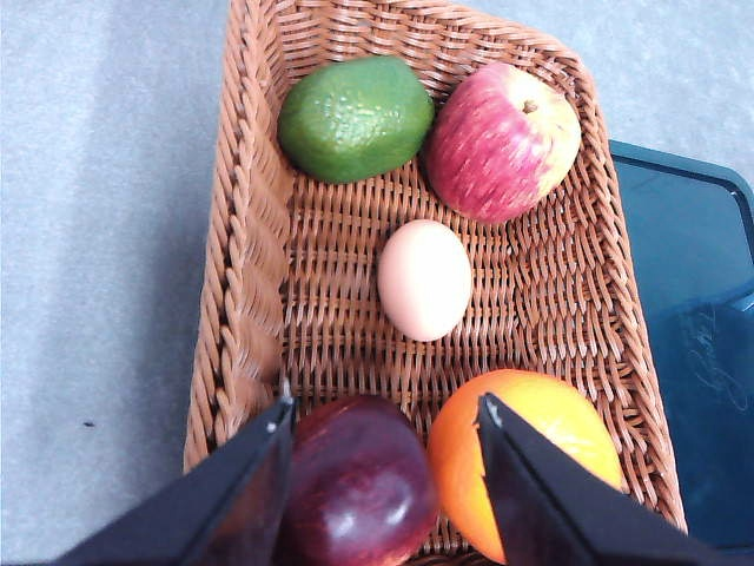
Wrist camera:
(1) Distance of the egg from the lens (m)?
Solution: 0.239m from the camera.
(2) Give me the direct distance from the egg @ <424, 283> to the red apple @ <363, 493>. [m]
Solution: Looks like 0.097m.
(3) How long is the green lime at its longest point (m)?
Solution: Probably 0.075m.
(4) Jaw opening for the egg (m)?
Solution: It measures about 0.044m.
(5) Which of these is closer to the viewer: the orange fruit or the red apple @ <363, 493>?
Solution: The red apple is nearer.
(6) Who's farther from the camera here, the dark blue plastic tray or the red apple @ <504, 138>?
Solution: The dark blue plastic tray, I'd say.
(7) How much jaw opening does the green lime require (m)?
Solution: Probably around 0.052m.
